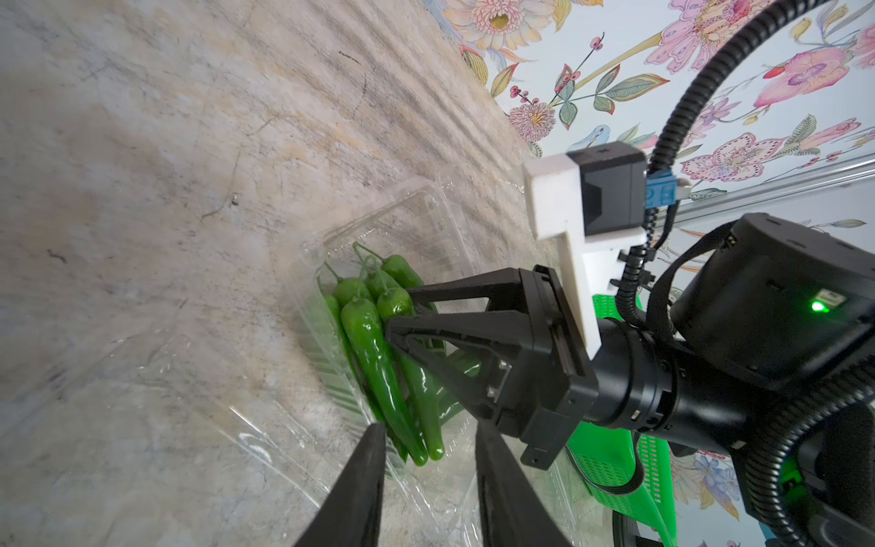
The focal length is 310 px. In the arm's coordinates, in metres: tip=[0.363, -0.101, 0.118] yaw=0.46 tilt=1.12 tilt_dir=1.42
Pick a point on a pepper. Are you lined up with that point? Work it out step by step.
Pepper: at (360, 317)
Where the gripper would land, going straight down: (274, 420)
Offset right in the image ~ 0.015 m
Offset up in the image ~ 0.047 m
Image right, in the arm's axes = (cos(yaw), sin(yaw)) = (cos(0.46), sin(0.46)) = (0.896, 0.444)
Image up, in the arm's axes = (-sin(yaw), cos(yaw)) = (-0.444, 0.896)
Move = offset right * image right + offset up * image up = 0.015 * (0.896, 0.444) + 0.047 * (-0.444, 0.896) = (-0.007, 0.049) m
Goal = tip + move = (0.363, -0.101) + (-0.007, 0.049) = (0.356, -0.052) m
Length of the move = sqrt((-0.007)**2 + 0.049**2) = 0.049 m
Lined up (within 0.02 m)? 0.049 >= 0.02, so no
